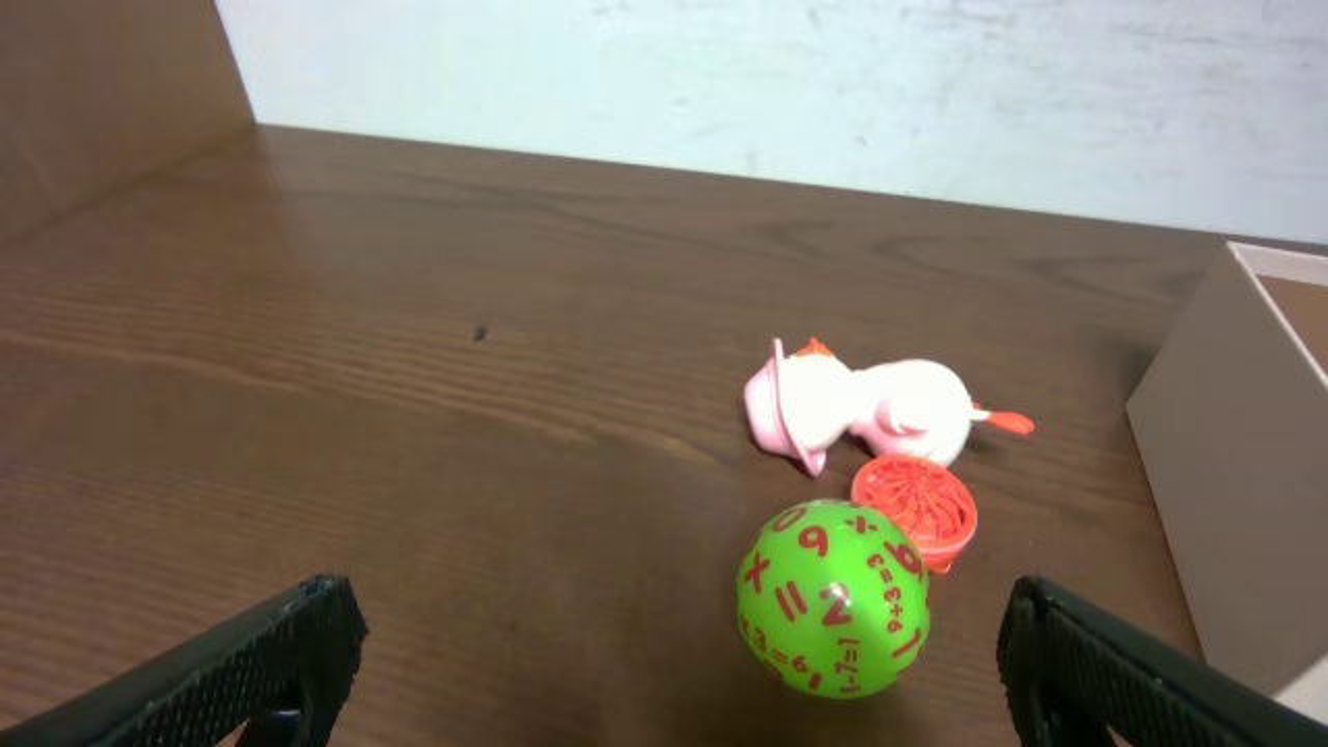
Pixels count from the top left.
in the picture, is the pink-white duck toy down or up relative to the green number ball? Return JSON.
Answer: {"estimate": "up"}
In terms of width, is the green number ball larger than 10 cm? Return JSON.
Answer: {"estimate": false}
